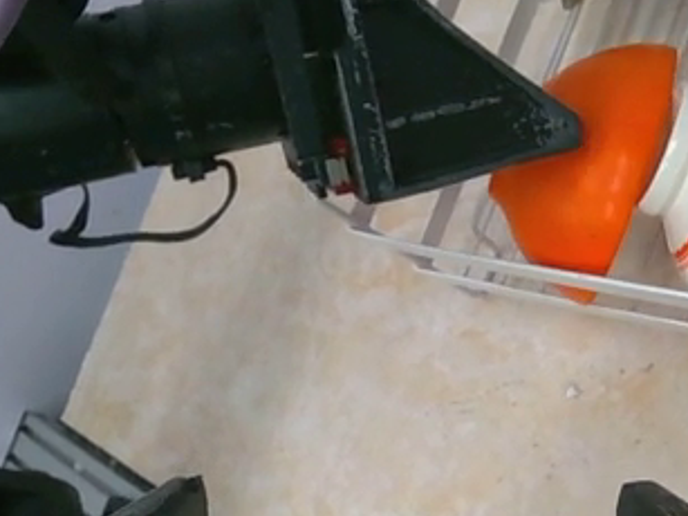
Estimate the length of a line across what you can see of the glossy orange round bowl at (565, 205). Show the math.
Physical size ≈ 9.3 cm
Edges: (532, 262), (634, 45)
Size in the image = sqrt((634 - 532)^2 + (262 - 45)^2) = 240 px
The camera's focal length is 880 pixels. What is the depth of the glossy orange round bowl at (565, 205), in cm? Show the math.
Distance from the camera = focal length * physical size / size in the image = 880 * 9.3 / 240 = 34.1 cm
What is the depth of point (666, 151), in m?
0.305
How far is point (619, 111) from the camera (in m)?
0.328
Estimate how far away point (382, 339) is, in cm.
56.1
